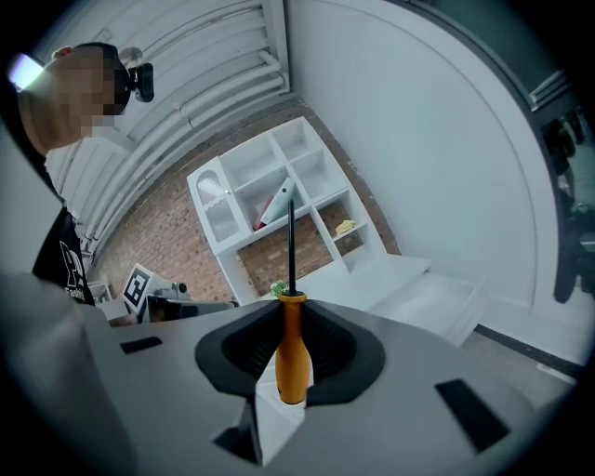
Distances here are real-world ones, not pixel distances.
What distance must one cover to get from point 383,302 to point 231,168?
1.346m

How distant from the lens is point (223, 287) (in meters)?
1.157

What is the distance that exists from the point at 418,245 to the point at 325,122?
1402 mm

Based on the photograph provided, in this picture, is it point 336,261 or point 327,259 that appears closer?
point 336,261

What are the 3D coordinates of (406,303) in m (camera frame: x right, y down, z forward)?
(0.488, 0.307, 0.475)

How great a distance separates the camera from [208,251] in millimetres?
1179

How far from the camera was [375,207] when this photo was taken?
116.0 cm

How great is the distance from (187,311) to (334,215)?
1.132 meters

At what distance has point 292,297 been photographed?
0.103 metres

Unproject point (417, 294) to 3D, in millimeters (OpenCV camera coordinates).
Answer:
(538, 267, 465)

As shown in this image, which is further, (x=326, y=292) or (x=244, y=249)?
(x=244, y=249)

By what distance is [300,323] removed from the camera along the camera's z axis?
0.330ft

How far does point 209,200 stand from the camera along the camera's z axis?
873 millimetres

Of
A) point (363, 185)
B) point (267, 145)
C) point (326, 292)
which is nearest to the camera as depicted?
point (326, 292)

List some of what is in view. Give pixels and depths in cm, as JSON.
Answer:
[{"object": "screwdriver", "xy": [292, 346], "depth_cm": 9.9}]

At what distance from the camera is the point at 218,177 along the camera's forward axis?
2.848 ft

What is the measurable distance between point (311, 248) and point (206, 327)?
1.106 meters

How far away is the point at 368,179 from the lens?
1.109m
